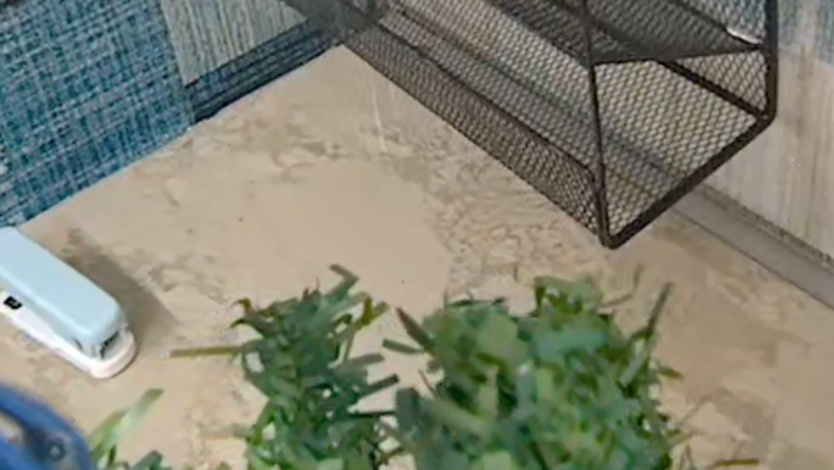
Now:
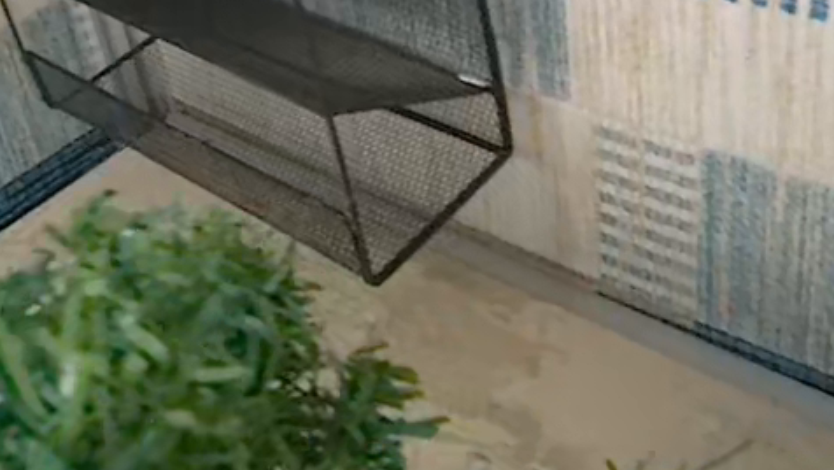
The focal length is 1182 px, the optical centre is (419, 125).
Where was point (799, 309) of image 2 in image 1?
out of view
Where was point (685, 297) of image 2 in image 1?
out of view
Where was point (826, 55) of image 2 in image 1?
out of view
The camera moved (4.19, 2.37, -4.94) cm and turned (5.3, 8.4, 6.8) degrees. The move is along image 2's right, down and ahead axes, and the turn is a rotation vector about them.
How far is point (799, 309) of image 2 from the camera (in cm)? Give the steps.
In image 1: out of view, so can't triangulate
Depth ≈ 64.7 cm
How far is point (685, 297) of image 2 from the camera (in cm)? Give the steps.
In image 1: out of view, so can't triangulate
Depth ≈ 69.6 cm
